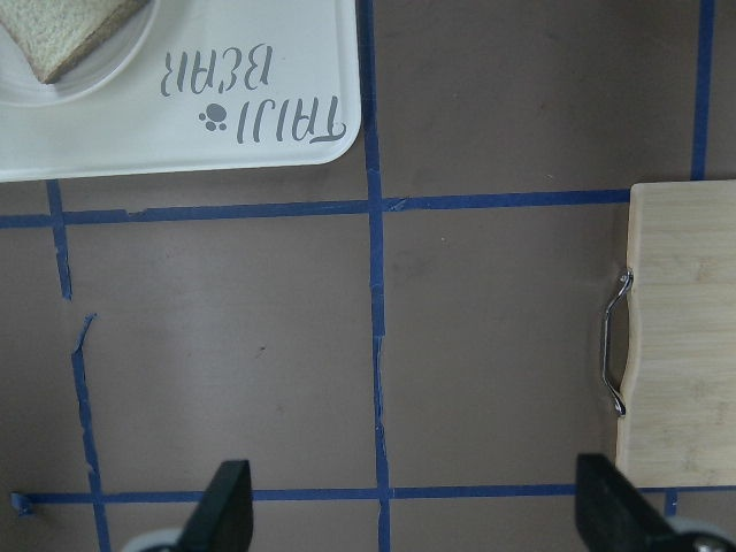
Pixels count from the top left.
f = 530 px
Q: To reach the bread, how far do I go left or right, up or down, forward or back? Round it. Say it as you would aloud.
A: Twenty-four centimetres to the left, twenty-one centimetres up and twenty-four centimetres forward
Q: How far do I shift left or right to line up with the plate seen at <108, 60>? Round it. Say it as you would aloud.
A: Twenty centimetres to the left
Q: What's the remaining forward stroke to the plate seen at <108, 60>? Round it. Say it as you would aloud.
A: Twenty-five centimetres
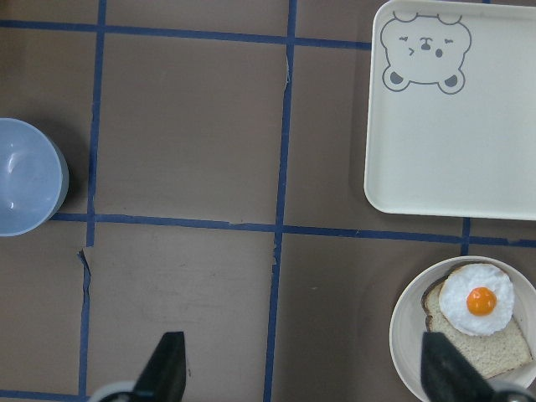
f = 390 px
Q: To reach the tray seen at <450, 131>, how far do I go left or right, up or down, forward or back? Round it. Say it as you would aloud.
A: Twenty-two centimetres to the right, eleven centimetres up and thirty-five centimetres forward
Q: How far do I shift left or right to line up with the bread? Round it. Say it as you would aloud.
A: Twenty-eight centimetres to the right
Q: What's the remaining forward stroke to the bread? Round it. Say it as you would aloud.
A: Thirty-one centimetres
